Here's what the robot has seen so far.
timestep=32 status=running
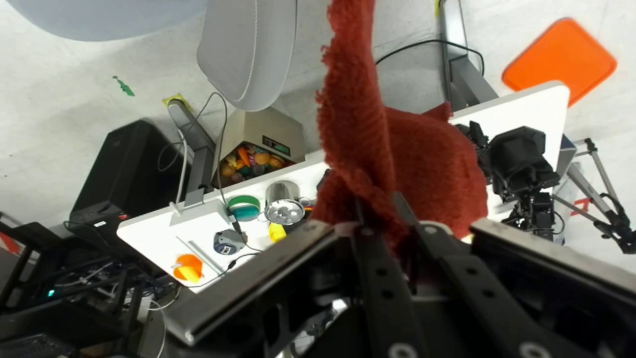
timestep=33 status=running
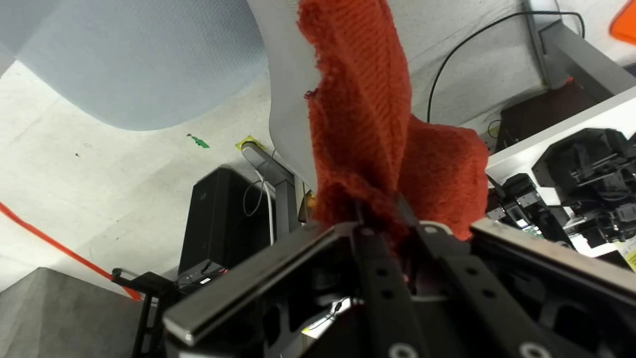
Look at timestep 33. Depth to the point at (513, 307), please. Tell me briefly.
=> Looks like 8.0 centimeters.
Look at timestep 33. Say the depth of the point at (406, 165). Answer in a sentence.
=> The point at (406, 165) sits about 17.3 centimeters away.
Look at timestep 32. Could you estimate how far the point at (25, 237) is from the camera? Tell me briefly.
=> 175.2 centimeters, roughly.
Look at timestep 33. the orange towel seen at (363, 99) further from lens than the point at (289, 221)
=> No.
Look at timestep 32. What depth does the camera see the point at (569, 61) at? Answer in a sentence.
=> It's roughly 141.3 centimeters from the lens.
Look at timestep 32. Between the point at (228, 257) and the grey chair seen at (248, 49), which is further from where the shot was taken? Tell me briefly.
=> The point at (228, 257), I'd say.
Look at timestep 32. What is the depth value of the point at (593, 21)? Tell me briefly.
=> About 131.4 centimeters.
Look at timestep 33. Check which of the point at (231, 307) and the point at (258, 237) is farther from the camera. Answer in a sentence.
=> The more distant is the point at (258, 237).
